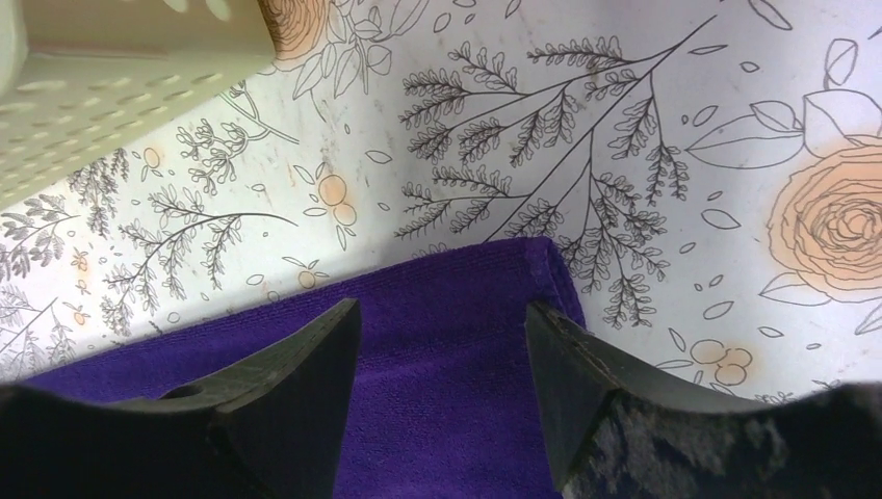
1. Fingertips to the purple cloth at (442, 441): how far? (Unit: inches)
2.7 in.
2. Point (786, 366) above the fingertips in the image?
No.
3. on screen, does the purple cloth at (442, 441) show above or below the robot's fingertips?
Below.
